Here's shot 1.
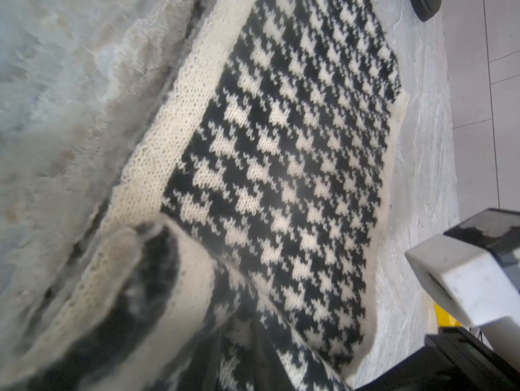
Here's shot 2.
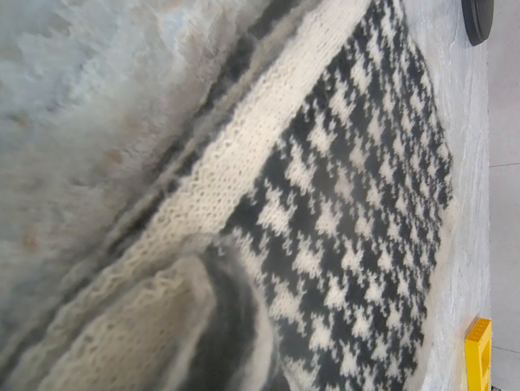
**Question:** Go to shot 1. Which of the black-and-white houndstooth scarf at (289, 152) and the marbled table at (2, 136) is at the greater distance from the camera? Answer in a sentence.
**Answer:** The black-and-white houndstooth scarf is deeper.

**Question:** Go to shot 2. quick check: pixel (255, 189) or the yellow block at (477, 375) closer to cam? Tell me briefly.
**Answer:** Looks like pixel (255, 189).

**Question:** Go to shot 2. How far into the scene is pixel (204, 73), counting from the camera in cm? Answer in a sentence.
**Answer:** That's 10.5 cm.

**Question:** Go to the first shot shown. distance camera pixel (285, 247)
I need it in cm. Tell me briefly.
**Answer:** 14.3 cm.

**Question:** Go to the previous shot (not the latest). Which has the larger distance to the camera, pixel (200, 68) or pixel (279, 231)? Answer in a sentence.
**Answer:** Pixel (279, 231) lies farther out.

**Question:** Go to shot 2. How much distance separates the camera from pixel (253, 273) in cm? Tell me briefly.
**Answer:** 11.0 cm from the camera.

